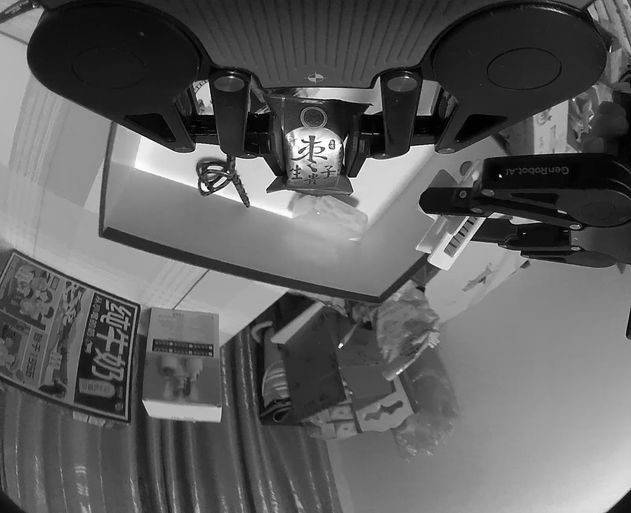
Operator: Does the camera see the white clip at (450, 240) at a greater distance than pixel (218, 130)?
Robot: yep
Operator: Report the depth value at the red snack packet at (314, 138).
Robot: approx. 11.9 cm
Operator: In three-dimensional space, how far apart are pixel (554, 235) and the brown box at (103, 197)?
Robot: approx. 34.5 cm
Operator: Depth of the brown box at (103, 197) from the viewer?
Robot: approx. 19.7 cm
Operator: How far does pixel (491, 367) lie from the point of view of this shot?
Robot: approx. 120.2 cm
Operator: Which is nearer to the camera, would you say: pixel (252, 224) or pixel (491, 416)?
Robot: pixel (252, 224)
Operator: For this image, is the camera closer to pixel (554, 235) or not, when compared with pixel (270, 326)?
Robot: yep
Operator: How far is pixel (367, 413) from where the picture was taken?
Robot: approx. 127.5 cm
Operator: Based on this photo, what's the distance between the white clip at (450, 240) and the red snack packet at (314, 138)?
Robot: approx. 14.3 cm
